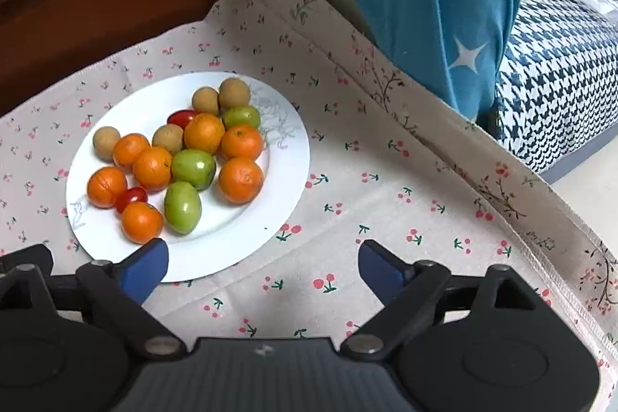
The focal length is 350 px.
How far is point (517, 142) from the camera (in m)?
0.236
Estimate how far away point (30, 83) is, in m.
0.397
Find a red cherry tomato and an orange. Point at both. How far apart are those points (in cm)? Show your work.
Red cherry tomato: pixel (132, 195), depth ≈ 24.4 cm
Orange: pixel (240, 176), depth ≈ 23.2 cm
Difference in the image plane ≈ 8.3 cm
Depth difference = 24.4 - 23.2 = 1.2 cm
Total distance = √(difference in the image plane² + depth difference²) = √(8.3² + 1.2²) = 8.4 cm
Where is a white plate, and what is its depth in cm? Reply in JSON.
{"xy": [227, 232], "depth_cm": 23.0}
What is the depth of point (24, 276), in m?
0.071
